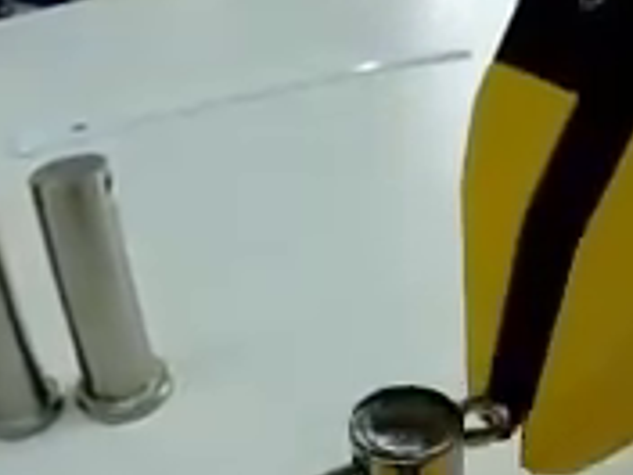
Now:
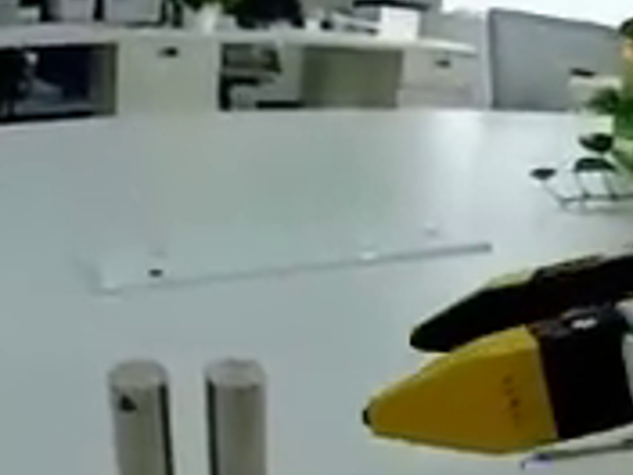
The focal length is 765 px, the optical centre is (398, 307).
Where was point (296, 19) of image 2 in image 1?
out of view
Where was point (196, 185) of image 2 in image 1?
[143, 44]
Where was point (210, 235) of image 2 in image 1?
[150, 84]
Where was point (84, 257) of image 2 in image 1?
[9, 129]
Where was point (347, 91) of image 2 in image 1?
out of view
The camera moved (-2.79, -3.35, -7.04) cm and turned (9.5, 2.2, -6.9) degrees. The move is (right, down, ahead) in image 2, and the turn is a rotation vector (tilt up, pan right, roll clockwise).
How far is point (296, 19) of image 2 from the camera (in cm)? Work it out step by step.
Match in image 1: out of view, so can't triangulate
Depth ≈ 377.5 cm
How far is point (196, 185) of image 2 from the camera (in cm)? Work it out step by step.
Match in image 1: (143, 44)
Lens distortion: too large to triangulate
Depth ≈ 67.8 cm
